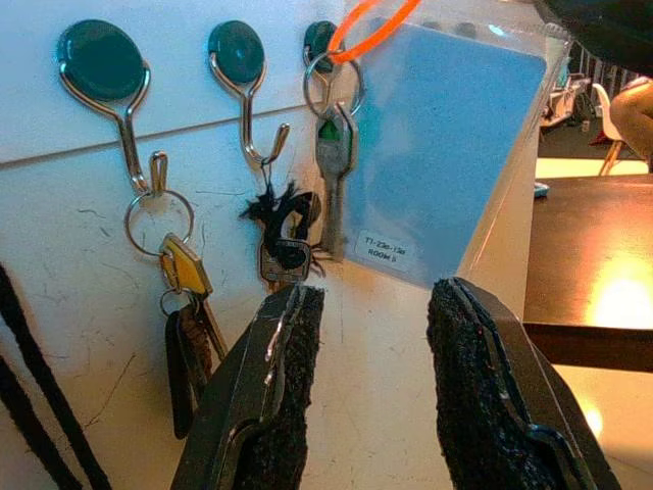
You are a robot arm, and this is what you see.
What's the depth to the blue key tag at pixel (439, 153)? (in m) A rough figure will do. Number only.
0.15
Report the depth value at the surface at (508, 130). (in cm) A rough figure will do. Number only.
14
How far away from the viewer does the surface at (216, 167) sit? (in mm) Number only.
119
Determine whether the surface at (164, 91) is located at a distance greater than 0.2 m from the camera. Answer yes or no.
No.
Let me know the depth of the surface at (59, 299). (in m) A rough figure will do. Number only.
0.09
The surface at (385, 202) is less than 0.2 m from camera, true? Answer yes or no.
Yes.
